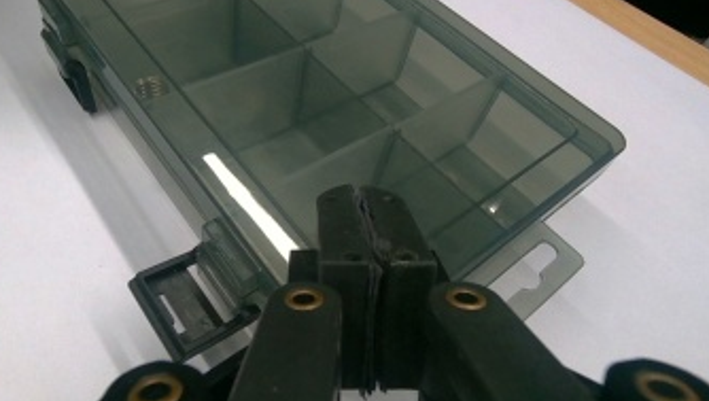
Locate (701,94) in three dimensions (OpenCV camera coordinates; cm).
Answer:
(20.2, -6.2, 28.6)

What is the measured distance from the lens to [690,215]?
0.729ft

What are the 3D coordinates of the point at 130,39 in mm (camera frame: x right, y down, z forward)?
(-81, -58, 159)

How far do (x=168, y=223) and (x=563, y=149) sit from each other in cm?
14.9

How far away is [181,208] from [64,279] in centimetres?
4.3

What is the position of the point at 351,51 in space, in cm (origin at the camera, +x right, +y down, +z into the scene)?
(-0.2, -6.1, 18.9)

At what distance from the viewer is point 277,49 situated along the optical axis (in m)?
0.18

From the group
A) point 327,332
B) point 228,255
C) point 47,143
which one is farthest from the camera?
point 47,143

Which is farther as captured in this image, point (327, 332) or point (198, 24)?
point (198, 24)

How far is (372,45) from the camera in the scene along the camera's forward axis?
195 millimetres

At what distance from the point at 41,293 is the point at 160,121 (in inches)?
2.61

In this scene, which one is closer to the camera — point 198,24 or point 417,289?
point 417,289

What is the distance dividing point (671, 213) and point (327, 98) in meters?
0.17

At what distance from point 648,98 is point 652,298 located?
0.447ft

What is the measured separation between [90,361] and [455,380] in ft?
0.38

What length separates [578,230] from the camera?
20.2 centimetres

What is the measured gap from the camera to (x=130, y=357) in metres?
0.13

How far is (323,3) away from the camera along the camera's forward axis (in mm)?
228

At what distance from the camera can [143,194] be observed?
166mm

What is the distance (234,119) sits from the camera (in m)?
0.17

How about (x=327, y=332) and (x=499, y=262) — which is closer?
(x=327, y=332)

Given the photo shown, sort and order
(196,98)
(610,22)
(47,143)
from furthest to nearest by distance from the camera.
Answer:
(610,22) → (47,143) → (196,98)

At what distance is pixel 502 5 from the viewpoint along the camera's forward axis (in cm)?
30.7
